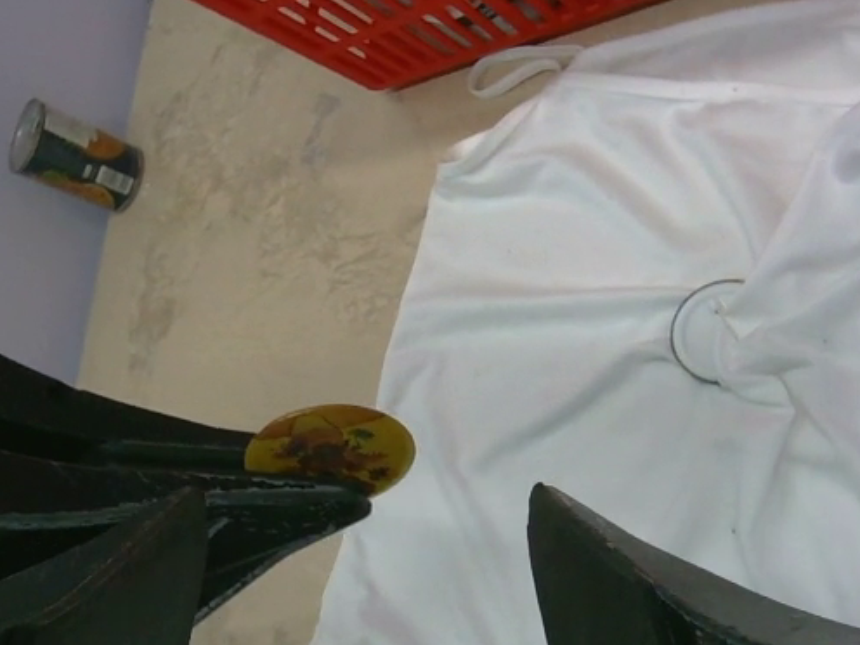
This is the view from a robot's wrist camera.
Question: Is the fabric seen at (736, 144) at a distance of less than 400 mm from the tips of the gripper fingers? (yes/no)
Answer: yes

